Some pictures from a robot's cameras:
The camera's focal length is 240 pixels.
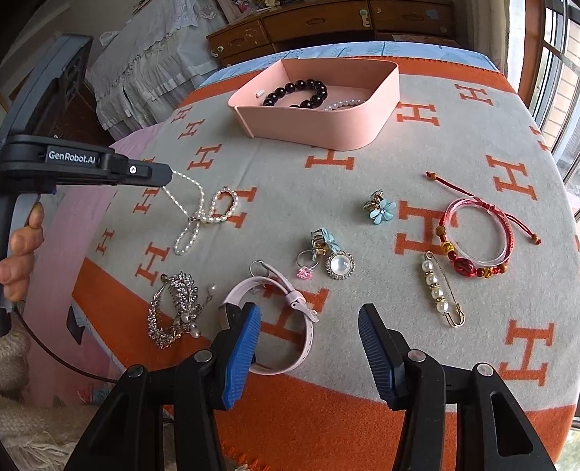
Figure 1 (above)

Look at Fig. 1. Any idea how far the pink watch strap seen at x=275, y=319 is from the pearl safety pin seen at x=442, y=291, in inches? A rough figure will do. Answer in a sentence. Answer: The 3D distance between the pink watch strap seen at x=275, y=319 and the pearl safety pin seen at x=442, y=291 comes to 4 inches.
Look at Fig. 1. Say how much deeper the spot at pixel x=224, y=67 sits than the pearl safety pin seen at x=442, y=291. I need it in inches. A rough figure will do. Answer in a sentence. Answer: The spot at pixel x=224, y=67 sits deeper in the scene than the pearl safety pin seen at x=442, y=291, by 38 inches.
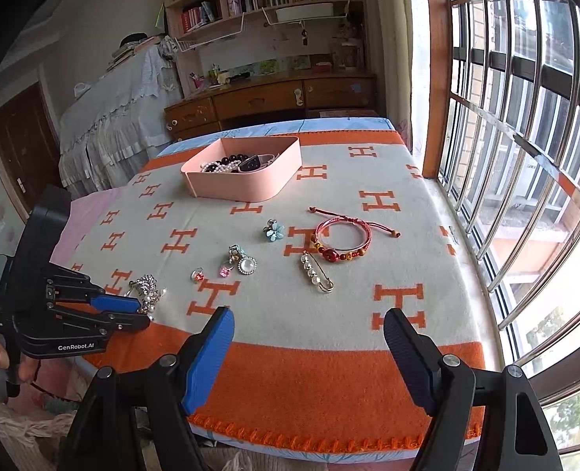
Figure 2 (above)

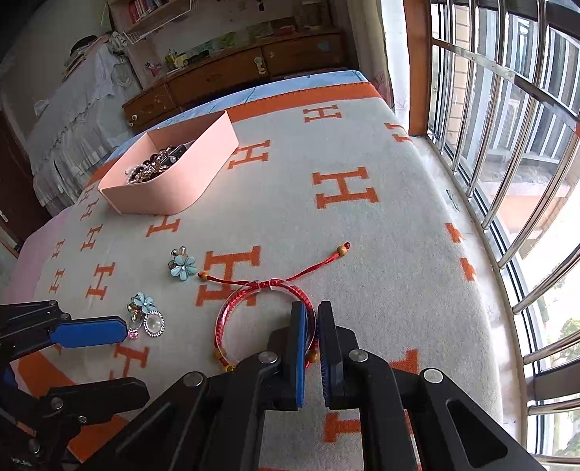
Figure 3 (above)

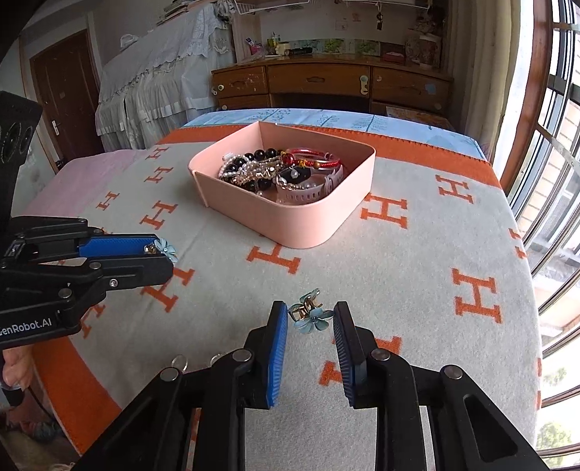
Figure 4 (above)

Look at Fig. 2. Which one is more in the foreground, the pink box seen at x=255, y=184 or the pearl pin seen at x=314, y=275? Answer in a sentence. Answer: The nearer to the camera, of the pink box seen at x=255, y=184 and the pearl pin seen at x=314, y=275, is the pearl pin.
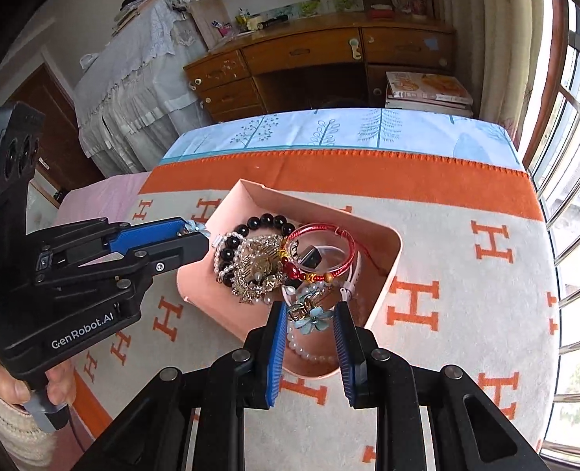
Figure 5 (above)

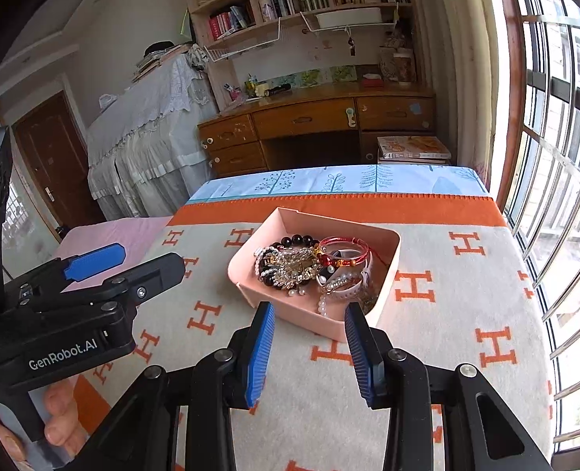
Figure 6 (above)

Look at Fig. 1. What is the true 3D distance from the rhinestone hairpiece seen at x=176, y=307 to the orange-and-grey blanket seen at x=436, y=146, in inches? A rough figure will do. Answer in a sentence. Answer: distance from the rhinestone hairpiece seen at x=176, y=307 to the orange-and-grey blanket seen at x=436, y=146 is roughly 11 inches
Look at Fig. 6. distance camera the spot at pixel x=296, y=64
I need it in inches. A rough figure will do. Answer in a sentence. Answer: The camera sees the spot at pixel x=296, y=64 at a depth of 49 inches.
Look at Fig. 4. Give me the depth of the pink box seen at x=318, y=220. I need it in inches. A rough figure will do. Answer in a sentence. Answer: The estimated depth of the pink box seen at x=318, y=220 from the camera is 7 inches.
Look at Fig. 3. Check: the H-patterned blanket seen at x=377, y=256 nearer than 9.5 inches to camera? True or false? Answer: True.
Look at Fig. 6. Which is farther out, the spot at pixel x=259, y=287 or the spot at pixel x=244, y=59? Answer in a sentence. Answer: Between the spot at pixel x=244, y=59 and the spot at pixel x=259, y=287, the one that lies farther from the camera is the spot at pixel x=244, y=59.
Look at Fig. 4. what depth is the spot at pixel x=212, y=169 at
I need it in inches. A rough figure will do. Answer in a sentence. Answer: The camera depth at the spot at pixel x=212, y=169 is 11 inches.
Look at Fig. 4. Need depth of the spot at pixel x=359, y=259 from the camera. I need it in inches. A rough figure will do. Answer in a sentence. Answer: The distance from the camera to the spot at pixel x=359, y=259 comes out to 7 inches.
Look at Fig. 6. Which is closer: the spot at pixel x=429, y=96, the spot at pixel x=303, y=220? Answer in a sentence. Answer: Between the spot at pixel x=429, y=96 and the spot at pixel x=303, y=220, the one closer to the camera is the spot at pixel x=303, y=220.
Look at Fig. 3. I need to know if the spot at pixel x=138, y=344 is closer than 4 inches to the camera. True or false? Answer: False.
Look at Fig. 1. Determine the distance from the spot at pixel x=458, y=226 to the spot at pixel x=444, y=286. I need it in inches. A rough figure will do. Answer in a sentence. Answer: Measured in 3D, the distance from the spot at pixel x=458, y=226 to the spot at pixel x=444, y=286 is 2 inches.
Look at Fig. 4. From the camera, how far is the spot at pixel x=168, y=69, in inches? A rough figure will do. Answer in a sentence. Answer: The spot at pixel x=168, y=69 is at a depth of 43 inches.
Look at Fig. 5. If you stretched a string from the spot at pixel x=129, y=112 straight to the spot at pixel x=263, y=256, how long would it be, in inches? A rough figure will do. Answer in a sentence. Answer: The vector from the spot at pixel x=129, y=112 to the spot at pixel x=263, y=256 has a length of 60 inches.
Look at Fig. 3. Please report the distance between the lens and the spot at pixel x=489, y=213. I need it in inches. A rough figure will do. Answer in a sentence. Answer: The spot at pixel x=489, y=213 appears at a camera distance of 17 inches.
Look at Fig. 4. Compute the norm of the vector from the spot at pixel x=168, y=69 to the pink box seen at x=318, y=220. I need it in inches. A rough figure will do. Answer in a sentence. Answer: As the crow flies, the spot at pixel x=168, y=69 to the pink box seen at x=318, y=220 is 62 inches.
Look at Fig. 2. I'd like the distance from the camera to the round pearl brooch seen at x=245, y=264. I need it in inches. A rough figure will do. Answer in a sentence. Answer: The z-distance from the camera to the round pearl brooch seen at x=245, y=264 is 10 inches.
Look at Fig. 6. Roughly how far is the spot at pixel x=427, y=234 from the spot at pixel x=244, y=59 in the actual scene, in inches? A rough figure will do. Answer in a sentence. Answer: In the real scene, the spot at pixel x=427, y=234 and the spot at pixel x=244, y=59 are separated by 64 inches, point to point.
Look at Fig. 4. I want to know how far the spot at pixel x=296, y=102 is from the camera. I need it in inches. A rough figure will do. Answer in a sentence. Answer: From the lens, the spot at pixel x=296, y=102 is about 42 inches away.
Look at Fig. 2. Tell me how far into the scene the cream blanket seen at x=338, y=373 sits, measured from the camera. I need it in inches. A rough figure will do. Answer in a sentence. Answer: The cream blanket seen at x=338, y=373 is at a depth of 6 inches.
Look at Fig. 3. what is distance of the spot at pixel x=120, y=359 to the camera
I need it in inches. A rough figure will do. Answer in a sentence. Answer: The range from the camera to the spot at pixel x=120, y=359 is 5 inches.
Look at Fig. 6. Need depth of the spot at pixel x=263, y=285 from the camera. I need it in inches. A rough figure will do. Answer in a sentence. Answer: The camera is separated from the spot at pixel x=263, y=285 by 12 inches.
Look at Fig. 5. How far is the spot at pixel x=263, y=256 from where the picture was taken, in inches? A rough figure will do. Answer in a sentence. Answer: The depth of the spot at pixel x=263, y=256 is 9 inches.
